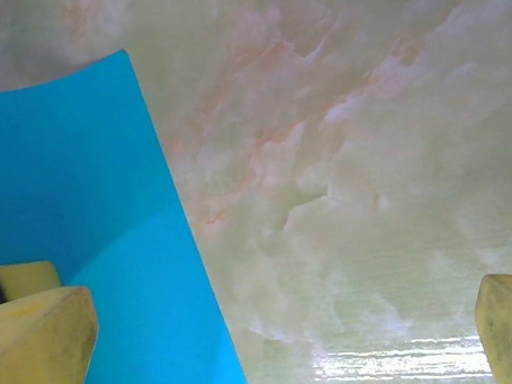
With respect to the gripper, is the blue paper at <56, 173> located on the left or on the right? left
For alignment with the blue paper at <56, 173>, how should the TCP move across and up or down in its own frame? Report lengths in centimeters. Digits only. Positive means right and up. -11.8, -4.6
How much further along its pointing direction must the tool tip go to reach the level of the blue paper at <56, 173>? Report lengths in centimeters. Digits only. 13.1
